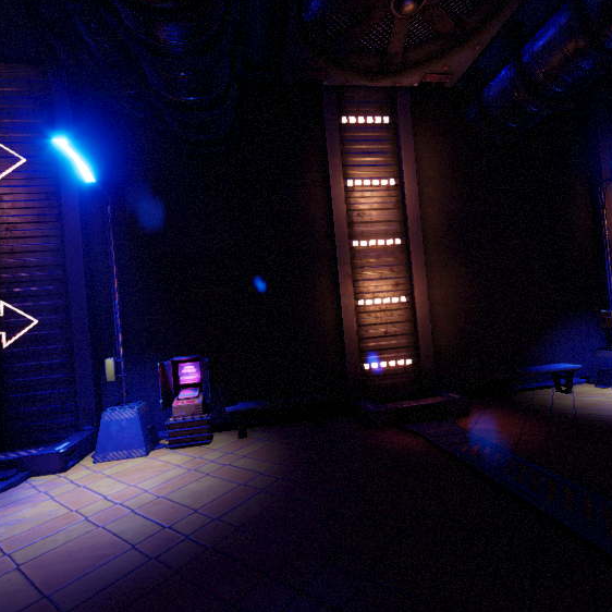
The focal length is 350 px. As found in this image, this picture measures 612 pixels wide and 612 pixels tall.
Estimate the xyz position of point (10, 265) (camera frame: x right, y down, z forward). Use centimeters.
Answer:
(-706, -95, 843)

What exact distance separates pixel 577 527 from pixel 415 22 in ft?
30.9

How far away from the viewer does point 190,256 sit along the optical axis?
9231mm

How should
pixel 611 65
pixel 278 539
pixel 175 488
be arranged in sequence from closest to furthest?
pixel 278 539 < pixel 175 488 < pixel 611 65

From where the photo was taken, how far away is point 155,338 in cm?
897

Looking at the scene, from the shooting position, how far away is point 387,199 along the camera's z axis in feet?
32.6

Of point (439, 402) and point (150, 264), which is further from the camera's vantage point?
point (150, 264)

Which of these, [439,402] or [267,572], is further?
[439,402]

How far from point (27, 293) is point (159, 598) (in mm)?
8016

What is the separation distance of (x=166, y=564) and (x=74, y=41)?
1030 cm

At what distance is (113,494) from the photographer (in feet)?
18.3

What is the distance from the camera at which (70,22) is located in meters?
4.69

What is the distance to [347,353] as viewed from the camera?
925 cm

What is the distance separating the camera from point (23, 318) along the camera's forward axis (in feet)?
27.5

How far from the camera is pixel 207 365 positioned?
7774 mm

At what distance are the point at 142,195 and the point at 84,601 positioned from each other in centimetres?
844

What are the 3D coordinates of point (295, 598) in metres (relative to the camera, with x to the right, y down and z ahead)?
(-0.09, 2.68, 3.09)

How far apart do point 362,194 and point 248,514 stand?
27.0 ft

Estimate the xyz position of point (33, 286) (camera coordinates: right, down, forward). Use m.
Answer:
(-6.56, -0.44, 8.47)

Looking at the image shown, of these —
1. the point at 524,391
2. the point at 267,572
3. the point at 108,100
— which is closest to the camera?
the point at 267,572

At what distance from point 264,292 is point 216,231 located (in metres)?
2.05

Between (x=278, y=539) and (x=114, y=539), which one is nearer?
(x=278, y=539)

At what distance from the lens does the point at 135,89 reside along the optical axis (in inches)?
325
